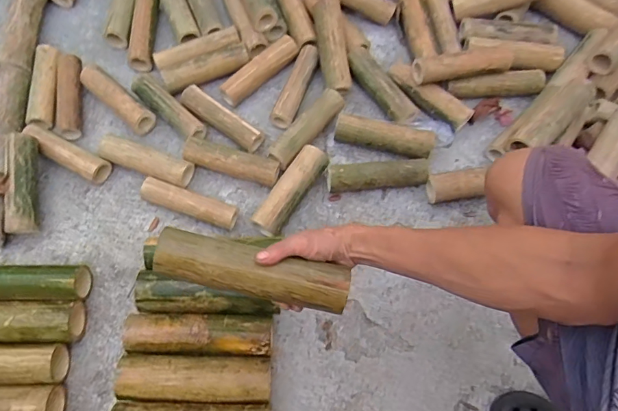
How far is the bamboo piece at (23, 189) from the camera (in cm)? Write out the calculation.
Edge pixels: (22, 132), (21, 234)
Actual size ≈ 18.6 cm
Size in the image = sqrt((22 - 21)^2 + (234 - 132)^2) = 102 px
Focal length ≈ 430 px
Distance from the camera = focal length * actual size / size in the image = 430 * 18.6 / 102 = 78.4 cm
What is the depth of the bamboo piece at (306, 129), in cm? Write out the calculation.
Edge pixels: (340, 93), (274, 160)
Actual size ≈ 17.9 cm
Size in the image = sqrt((340 - 274)^2 + (160 - 93)^2) = 94 px
Distance from the camera = focal length * actual size / size in the image = 430 * 17.9 / 94 = 81.9 cm
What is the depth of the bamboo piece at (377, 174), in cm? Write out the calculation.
Edge pixels: (327, 179), (429, 172)
Actual size ≈ 18.9 cm
Size in the image = sqrt((429 - 327)^2 + (179 - 172)^2) = 102 px
Distance from the camera = focal length * actual size / size in the image = 430 * 18.9 / 102 = 79.7 cm
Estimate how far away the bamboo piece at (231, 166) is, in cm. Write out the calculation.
Edge pixels: (183, 148), (279, 175)
Actual size ≈ 18.7 cm
Size in the image = sqrt((279 - 183)^2 + (175 - 148)^2) = 100 px
Distance from the camera = focal length * actual size / size in the image = 430 * 18.7 / 100 = 80.4 cm
